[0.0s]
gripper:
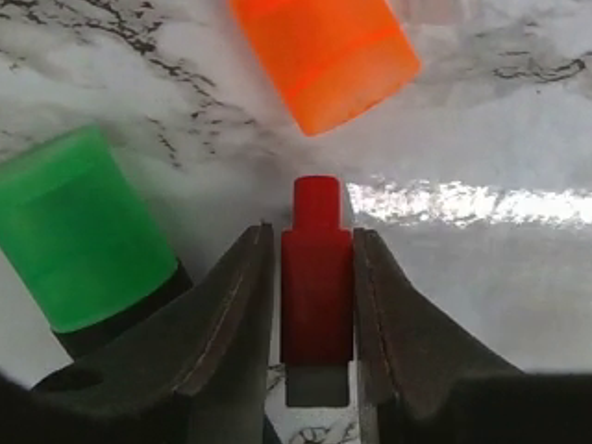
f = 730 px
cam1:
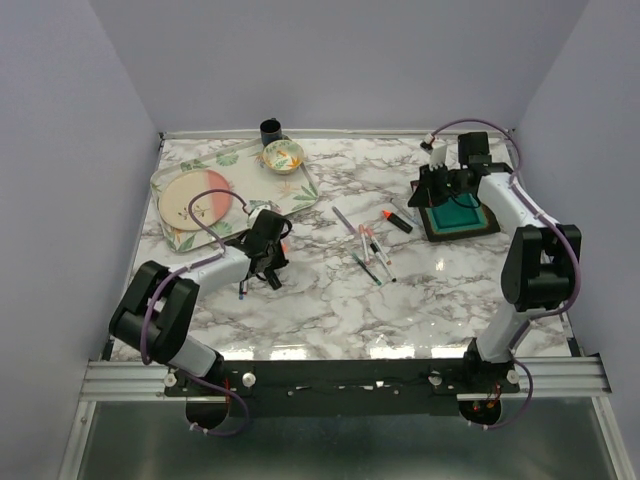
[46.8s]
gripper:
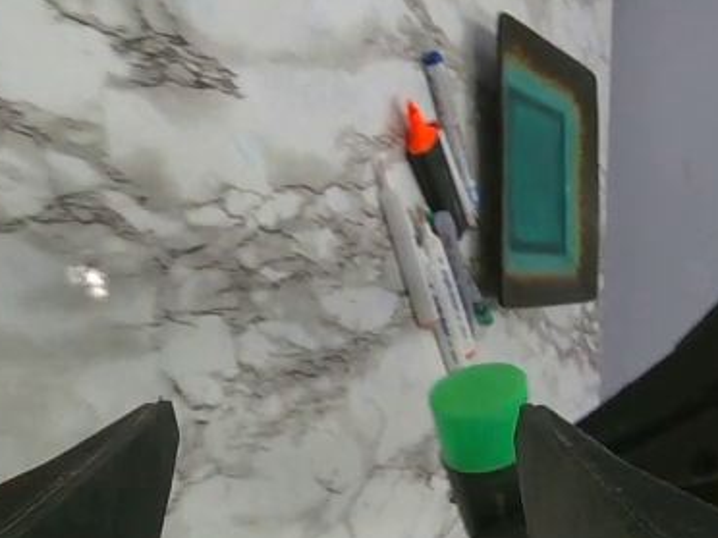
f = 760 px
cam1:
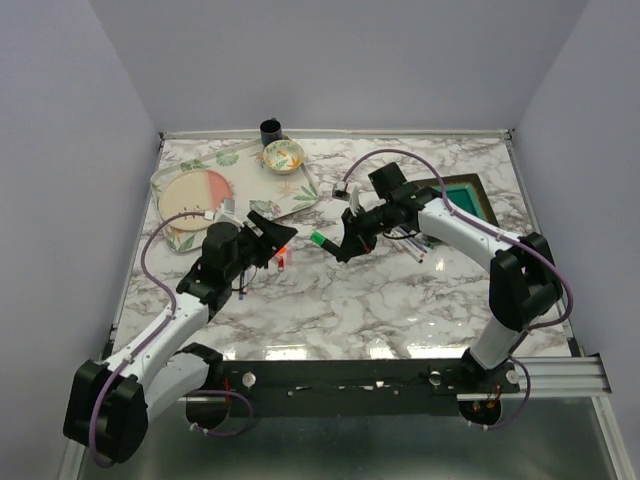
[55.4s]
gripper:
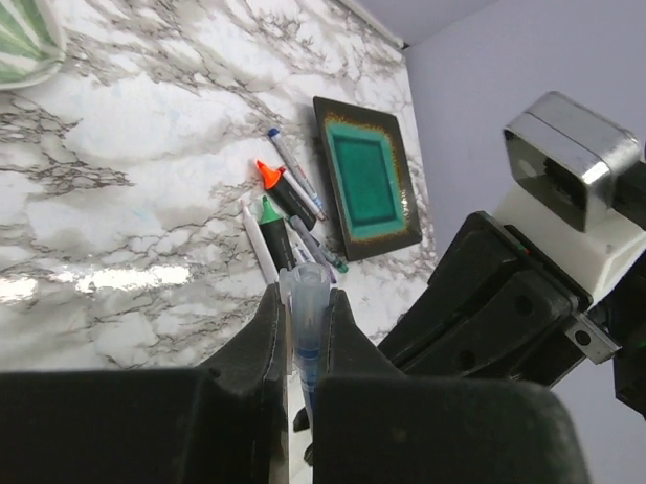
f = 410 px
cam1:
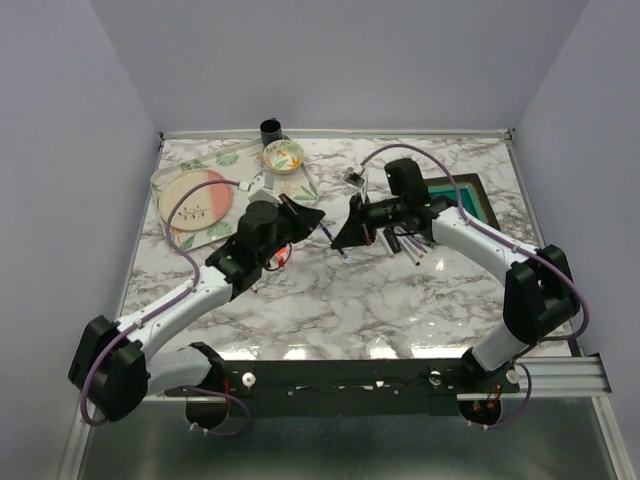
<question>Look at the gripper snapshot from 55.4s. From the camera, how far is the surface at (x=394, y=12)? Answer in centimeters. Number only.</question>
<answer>73.2</answer>
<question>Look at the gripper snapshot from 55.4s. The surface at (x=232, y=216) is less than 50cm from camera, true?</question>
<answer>yep</answer>
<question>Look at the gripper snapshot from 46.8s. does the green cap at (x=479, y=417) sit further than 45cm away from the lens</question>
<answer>nope</answer>
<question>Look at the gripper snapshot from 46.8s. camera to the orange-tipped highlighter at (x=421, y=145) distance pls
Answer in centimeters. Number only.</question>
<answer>45.9</answer>
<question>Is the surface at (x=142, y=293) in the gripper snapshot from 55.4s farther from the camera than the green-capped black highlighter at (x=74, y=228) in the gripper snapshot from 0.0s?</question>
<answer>yep</answer>
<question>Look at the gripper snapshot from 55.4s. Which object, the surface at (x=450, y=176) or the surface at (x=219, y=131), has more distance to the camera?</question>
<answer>surface at (x=450, y=176)</answer>
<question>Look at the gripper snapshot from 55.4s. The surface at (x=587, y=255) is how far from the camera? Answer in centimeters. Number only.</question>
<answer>15.9</answer>
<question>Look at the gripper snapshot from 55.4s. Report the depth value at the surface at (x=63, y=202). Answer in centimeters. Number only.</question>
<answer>28.6</answer>
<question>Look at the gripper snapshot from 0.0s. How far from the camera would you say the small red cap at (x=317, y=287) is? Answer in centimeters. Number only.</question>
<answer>14.0</answer>
